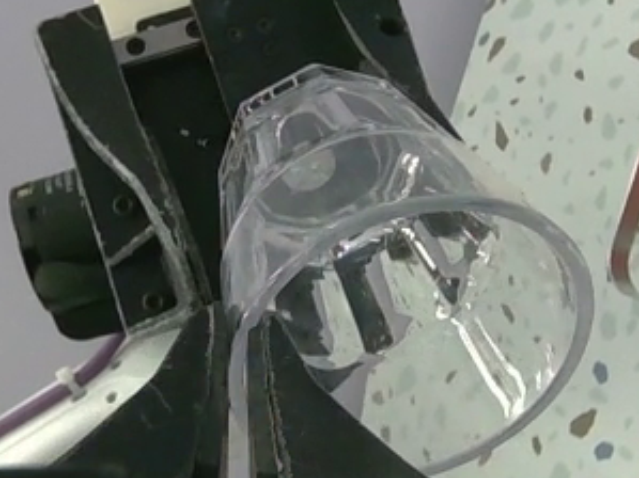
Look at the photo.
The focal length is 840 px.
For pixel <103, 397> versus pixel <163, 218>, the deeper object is pixel <103, 397>.
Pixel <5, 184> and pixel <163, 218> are 0.56 m apart.
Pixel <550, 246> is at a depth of 0.16 m.
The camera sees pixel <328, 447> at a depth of 0.09 m.
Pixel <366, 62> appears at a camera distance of 0.23 m.
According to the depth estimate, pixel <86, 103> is 0.23 m from the camera.
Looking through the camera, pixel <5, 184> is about 0.70 m away.
